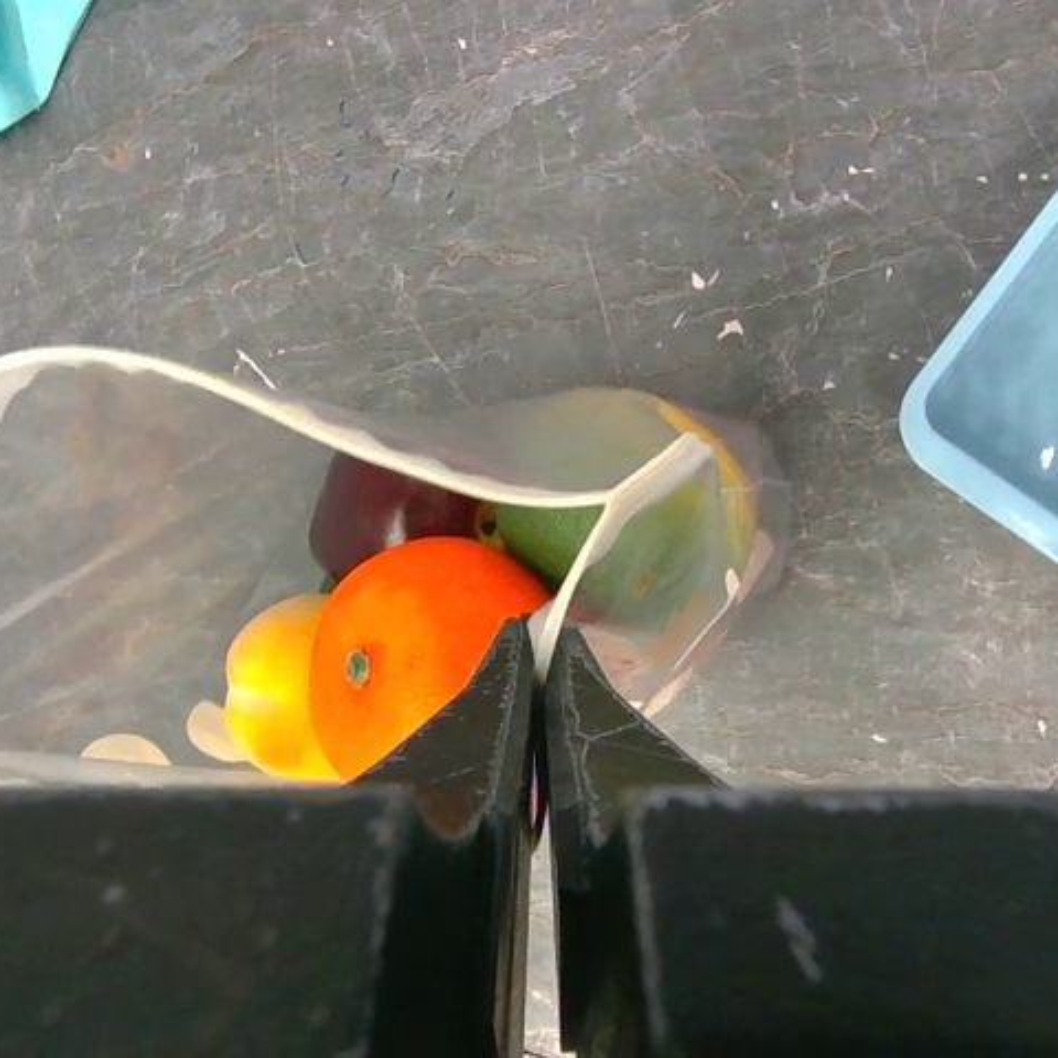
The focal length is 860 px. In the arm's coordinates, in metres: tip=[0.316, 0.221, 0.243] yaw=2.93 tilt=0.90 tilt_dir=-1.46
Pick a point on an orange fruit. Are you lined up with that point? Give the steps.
Orange fruit: pixel (408, 640)
Where the gripper would land if lowered straight down: (744, 544)
Offset right in the image ≈ -0.054 m
Offset up in the image ≈ -0.014 m
Image right, in the arm's axes = (cos(yaw), sin(yaw)) = (cos(2.93), sin(2.93)) = (-0.978, 0.210)
Image up, in the arm's axes = (-sin(yaw), cos(yaw)) = (-0.210, -0.978)
Move = offset right × image right + offset up × image up = -0.054 × (-0.978, 0.210) + (-0.014) × (-0.210, -0.978) = (0.056, 0.002) m
Target = tip + move = (0.316, 0.221) + (0.056, 0.002) = (0.372, 0.223) m
Distance to move = √(0.056² + 0.002²) = 0.056 m
Lined up (within 0.02 m)? 0.056 ≥ 0.02, so no
